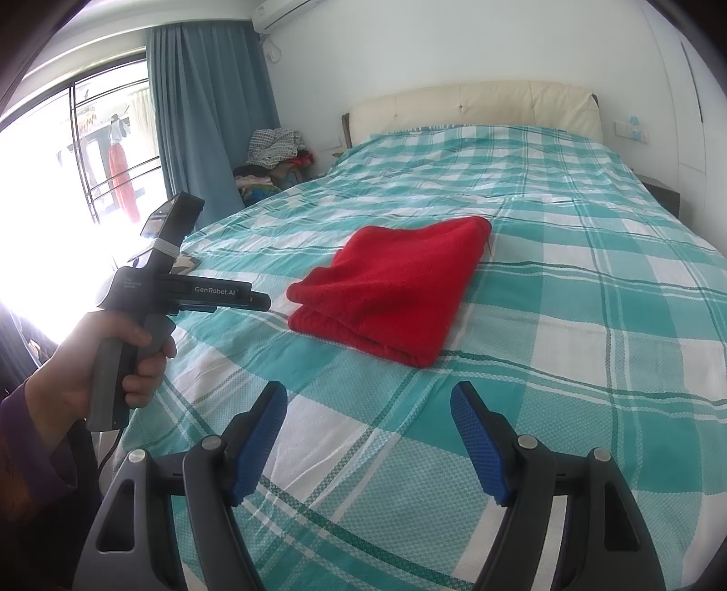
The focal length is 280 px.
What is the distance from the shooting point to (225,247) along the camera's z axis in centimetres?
71.5

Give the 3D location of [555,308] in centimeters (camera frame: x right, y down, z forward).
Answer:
(19.4, -0.5, 24.2)

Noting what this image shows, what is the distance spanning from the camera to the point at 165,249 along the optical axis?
17.3 cm

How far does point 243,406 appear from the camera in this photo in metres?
0.23

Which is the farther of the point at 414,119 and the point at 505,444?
the point at 414,119

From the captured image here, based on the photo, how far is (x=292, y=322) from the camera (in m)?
0.32

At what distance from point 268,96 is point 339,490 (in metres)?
2.90

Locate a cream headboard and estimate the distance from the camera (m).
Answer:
(471, 103), 1.151 m

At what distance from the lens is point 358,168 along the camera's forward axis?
4.581 ft

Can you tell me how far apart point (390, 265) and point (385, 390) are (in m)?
0.15

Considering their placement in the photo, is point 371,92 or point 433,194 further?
point 371,92

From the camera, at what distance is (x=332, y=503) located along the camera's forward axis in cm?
14.1

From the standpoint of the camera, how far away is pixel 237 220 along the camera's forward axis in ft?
3.42

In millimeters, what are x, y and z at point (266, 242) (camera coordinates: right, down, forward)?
(-242, -170, 631)

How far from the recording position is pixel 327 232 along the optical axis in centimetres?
57.1

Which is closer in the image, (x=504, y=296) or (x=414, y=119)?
(x=504, y=296)

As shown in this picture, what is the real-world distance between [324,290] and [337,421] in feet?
0.45

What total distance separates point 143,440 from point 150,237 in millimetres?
202
